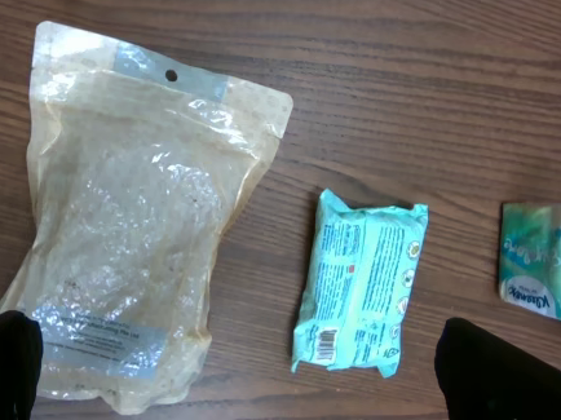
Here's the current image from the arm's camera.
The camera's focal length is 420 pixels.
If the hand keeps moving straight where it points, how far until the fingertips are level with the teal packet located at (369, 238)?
I'd say 6.4 in.
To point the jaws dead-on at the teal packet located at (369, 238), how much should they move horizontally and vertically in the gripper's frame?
Move the gripper 3.5 in right and 3.1 in down.
